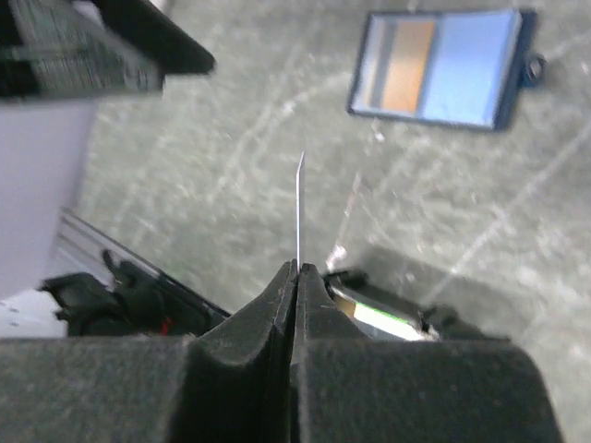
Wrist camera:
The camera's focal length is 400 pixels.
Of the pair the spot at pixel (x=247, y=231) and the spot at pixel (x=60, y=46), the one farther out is the spot at pixel (x=247, y=231).
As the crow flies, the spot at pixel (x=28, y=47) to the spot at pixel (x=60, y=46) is 1.5 centimetres.
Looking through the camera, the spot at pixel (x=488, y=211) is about 34.4 centimetres away.
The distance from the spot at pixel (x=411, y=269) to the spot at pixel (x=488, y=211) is 8.9 centimetres.
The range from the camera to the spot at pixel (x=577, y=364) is 30.5 centimetres.
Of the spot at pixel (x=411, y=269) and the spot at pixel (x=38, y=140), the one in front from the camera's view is the spot at pixel (x=411, y=269).
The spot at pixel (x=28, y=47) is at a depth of 19.7 centimetres.
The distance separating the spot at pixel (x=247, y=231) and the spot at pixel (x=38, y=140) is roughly 41.0 centimetres.
